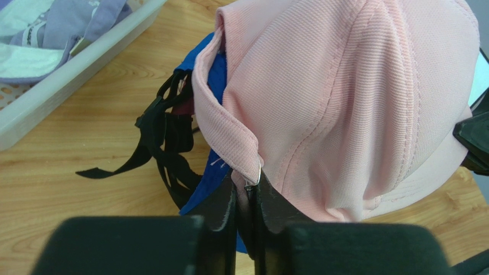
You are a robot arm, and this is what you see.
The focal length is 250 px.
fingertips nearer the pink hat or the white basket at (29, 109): pink hat
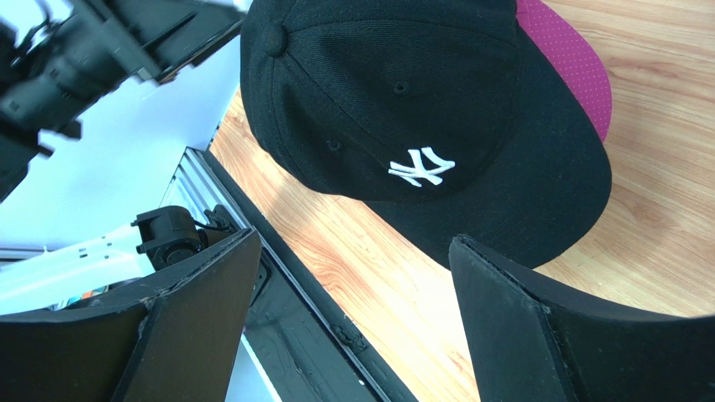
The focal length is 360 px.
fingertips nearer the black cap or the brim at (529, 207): black cap
